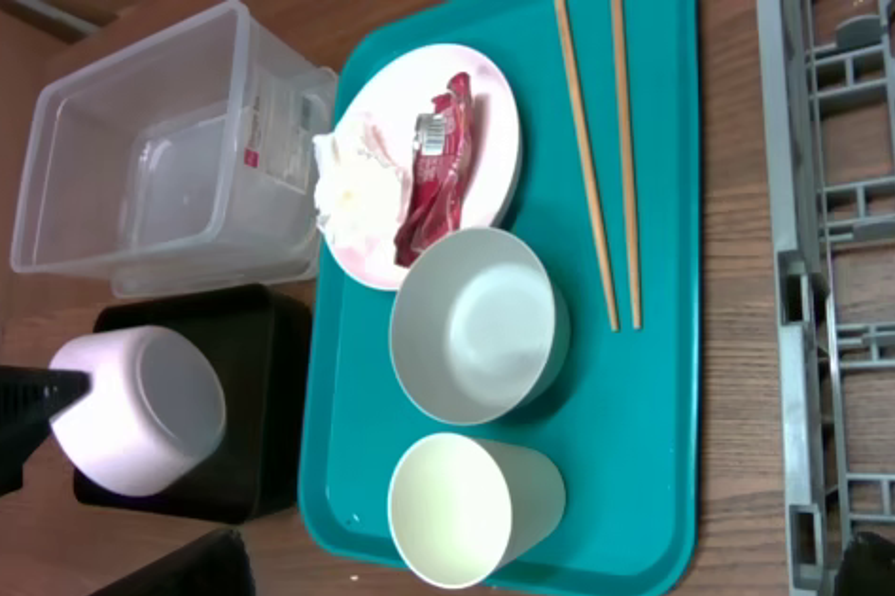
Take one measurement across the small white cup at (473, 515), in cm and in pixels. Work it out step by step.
Actual size ≈ 7.3 cm
Edge pixels: (460, 587), (487, 442)
Size in pixels = sqrt((487 - 460)^2 + (587 - 442)^2) = 147 px
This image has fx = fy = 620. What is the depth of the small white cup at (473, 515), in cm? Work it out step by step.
Depth = focal length * actual size / size in pixels = 620 * 7.3 / 147 = 30.8 cm
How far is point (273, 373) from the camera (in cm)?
46.7
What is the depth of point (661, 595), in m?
0.339
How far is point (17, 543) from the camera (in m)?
0.698
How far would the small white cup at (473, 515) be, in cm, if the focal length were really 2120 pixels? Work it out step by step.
Depth = focal length * actual size / size in pixels = 2120 * 7.3 / 147 = 105.3 cm
